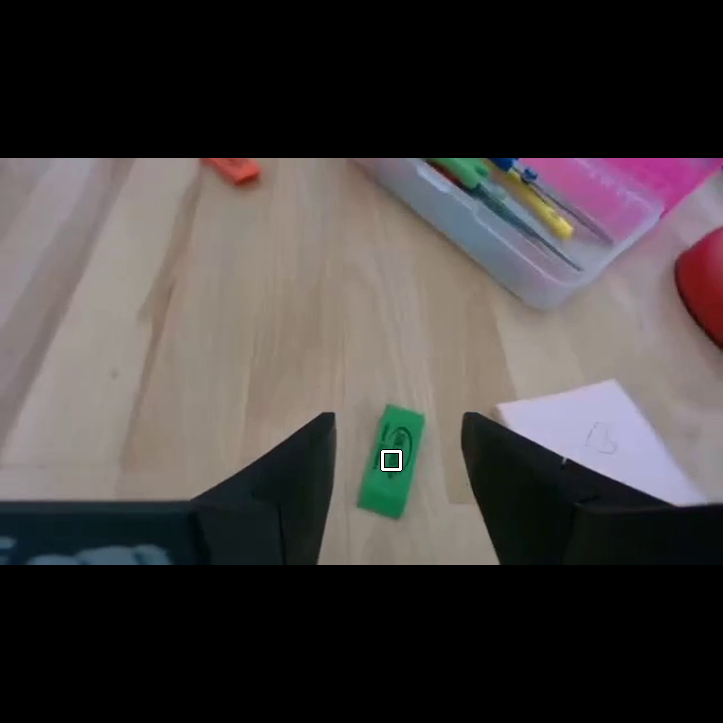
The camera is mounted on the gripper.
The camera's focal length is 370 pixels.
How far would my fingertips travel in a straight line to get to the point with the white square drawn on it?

Around 59 millimeters

